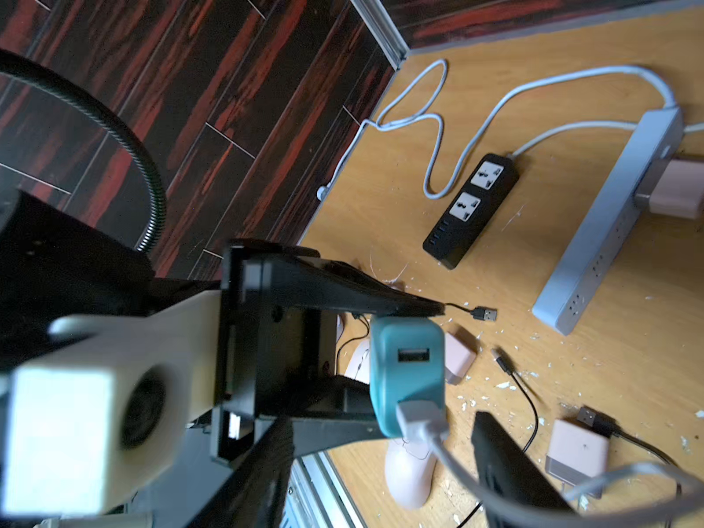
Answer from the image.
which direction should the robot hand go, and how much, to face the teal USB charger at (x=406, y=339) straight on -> Go 12mm right and 6mm up.
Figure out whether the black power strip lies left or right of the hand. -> Right, as far as I can tell.
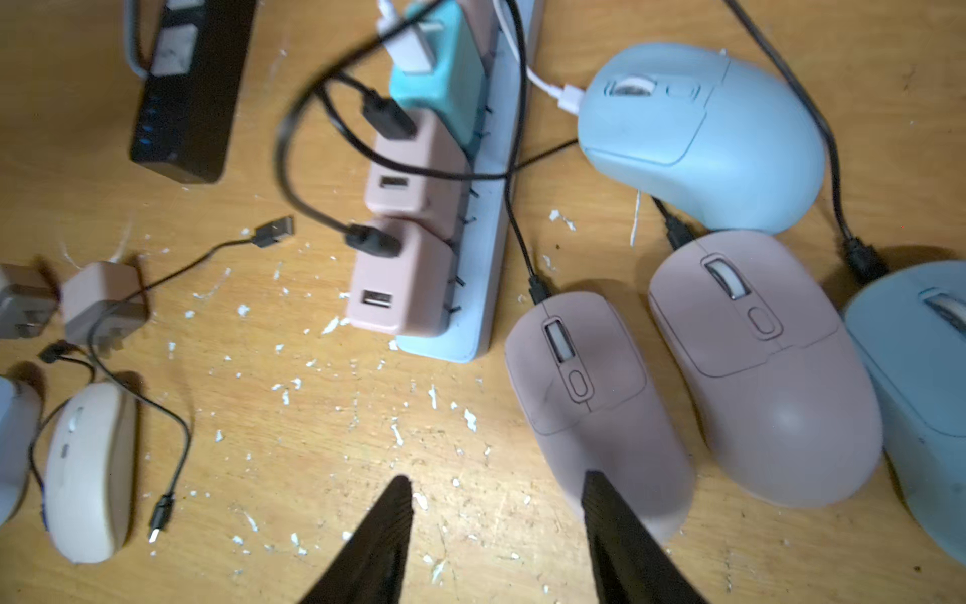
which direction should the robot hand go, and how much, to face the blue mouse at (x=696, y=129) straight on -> Go 82mm right and 84mm up.
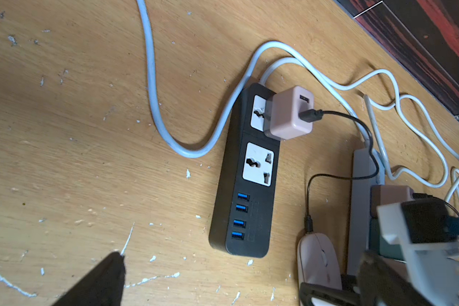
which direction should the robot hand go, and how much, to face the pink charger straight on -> Go 52mm right and 8mm up.
